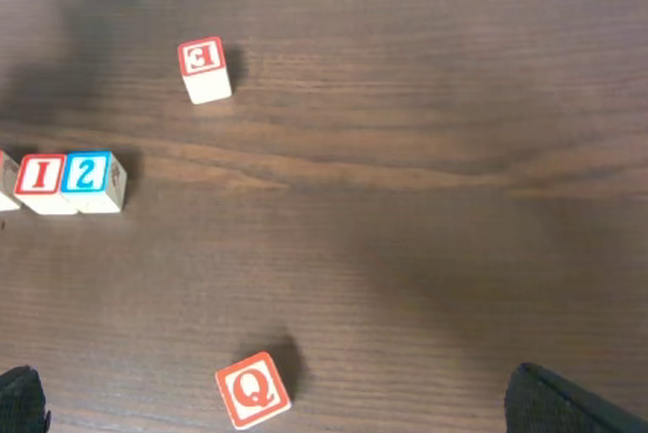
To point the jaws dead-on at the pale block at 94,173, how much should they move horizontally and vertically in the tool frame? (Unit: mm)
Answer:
left: 110 mm; down: 22 mm
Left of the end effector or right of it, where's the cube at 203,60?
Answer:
left
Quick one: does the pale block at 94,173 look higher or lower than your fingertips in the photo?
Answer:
higher
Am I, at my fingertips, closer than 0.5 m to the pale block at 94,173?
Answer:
yes
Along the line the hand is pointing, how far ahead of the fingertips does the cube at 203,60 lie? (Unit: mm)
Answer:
about 271 mm
